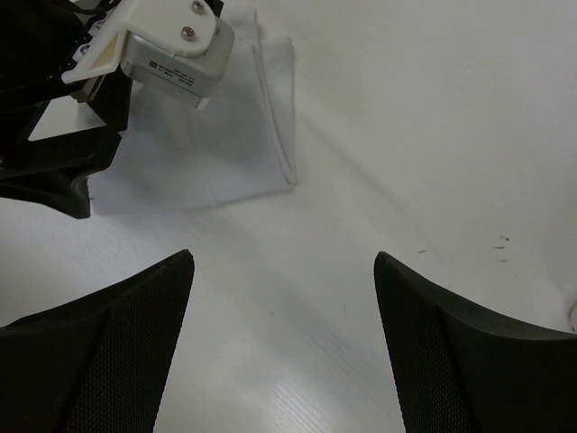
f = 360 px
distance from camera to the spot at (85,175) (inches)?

That's 7.1 inches.

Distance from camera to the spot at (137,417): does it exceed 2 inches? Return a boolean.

true

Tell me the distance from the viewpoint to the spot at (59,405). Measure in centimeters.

Maybe 6.8 centimeters.

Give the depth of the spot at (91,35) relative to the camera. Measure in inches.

Around 6.8 inches.

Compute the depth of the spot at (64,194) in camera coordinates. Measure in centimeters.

Close to 22.0 centimeters.

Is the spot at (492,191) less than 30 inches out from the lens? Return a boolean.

true

